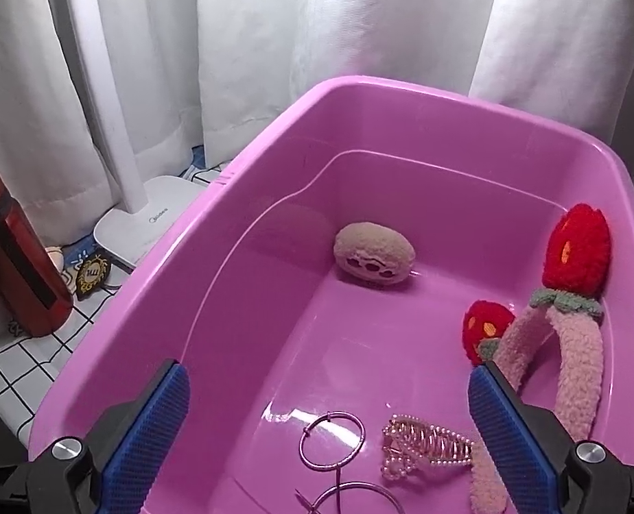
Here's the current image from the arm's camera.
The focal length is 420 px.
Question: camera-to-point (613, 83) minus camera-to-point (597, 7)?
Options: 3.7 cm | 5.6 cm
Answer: 3.7 cm

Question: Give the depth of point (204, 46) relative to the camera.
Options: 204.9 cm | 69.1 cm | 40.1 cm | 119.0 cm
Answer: 40.1 cm

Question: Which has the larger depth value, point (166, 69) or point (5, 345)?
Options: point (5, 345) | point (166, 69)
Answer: point (166, 69)

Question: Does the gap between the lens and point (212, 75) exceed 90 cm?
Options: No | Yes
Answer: No

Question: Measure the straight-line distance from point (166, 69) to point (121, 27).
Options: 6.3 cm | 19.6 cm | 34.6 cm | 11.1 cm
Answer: 11.1 cm

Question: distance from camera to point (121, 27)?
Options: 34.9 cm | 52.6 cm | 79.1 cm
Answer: 34.9 cm

